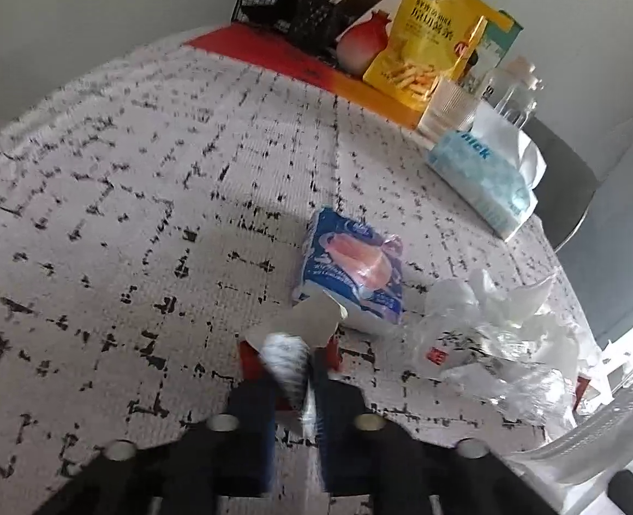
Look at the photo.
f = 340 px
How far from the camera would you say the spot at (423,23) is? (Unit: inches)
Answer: In camera coordinates, the spot at (423,23) has a depth of 19.4 in.
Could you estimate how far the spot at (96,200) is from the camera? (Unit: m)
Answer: The camera sees the spot at (96,200) at a depth of 0.155 m.
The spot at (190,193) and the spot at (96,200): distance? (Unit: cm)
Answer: The 3D distance between the spot at (190,193) and the spot at (96,200) comes to 5.7 cm.
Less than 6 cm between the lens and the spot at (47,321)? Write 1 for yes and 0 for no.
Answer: 0
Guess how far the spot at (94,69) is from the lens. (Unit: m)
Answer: In camera coordinates, the spot at (94,69) has a depth of 0.255 m.
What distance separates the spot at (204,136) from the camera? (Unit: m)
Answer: From the viewpoint of this photo, the spot at (204,136) is 0.235 m away.
